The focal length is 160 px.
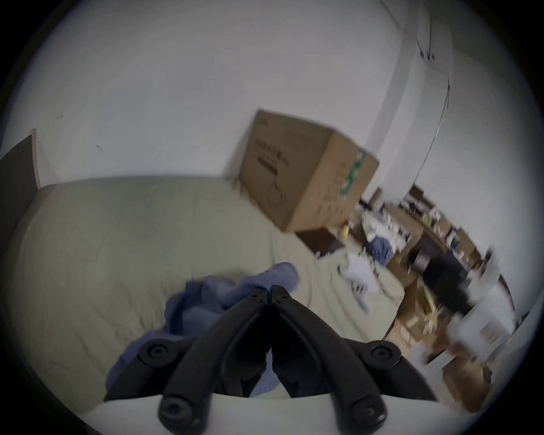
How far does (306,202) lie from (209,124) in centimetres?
70.1

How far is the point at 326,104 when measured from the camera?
3.448 feet

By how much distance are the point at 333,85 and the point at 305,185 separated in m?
1.07

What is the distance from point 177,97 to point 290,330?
988 millimetres

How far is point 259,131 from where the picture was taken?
2.733 ft

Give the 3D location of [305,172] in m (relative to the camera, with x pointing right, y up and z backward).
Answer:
(0.126, 0.174, -0.587)

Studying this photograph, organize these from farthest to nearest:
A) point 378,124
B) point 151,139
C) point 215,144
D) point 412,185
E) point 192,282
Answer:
point 412,185 > point 378,124 > point 215,144 > point 151,139 > point 192,282

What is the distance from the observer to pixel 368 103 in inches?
47.99

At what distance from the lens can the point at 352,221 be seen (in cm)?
103.2

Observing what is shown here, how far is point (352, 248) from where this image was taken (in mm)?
815

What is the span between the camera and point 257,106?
0.84m

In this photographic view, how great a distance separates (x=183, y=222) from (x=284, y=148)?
521 mm

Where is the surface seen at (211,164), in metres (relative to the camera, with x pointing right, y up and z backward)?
(-0.389, 0.343, -0.943)

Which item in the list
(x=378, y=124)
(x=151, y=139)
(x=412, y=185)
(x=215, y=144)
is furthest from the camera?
(x=412, y=185)

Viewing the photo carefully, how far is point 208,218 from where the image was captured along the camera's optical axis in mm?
616

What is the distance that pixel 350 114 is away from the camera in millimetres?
1219

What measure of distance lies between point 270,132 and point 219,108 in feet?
1.12

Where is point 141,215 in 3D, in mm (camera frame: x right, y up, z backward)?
(-491, 11, -477)

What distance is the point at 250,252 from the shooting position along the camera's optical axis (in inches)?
21.47

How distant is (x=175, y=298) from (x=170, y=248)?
183 mm

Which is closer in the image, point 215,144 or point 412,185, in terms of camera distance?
point 215,144

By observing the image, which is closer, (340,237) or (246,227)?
(246,227)

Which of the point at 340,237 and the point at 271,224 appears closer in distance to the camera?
the point at 271,224
